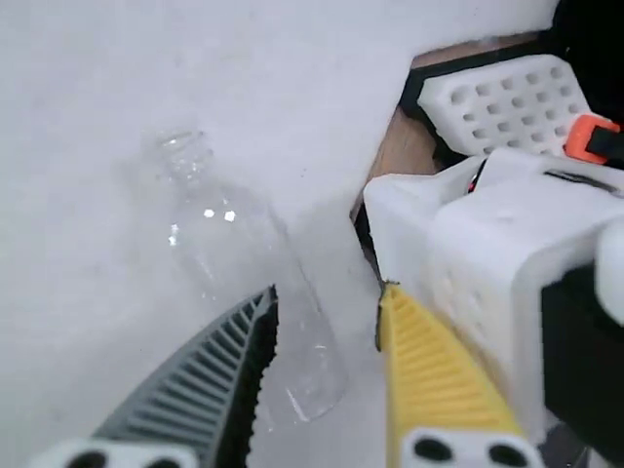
the spot at pixel [305, 443] camera distance (millimeters): 211
camera range to the spot at pixel [83, 277] (millimeters): 163
the spot at pixel [428, 28] depth (millimeters): 166
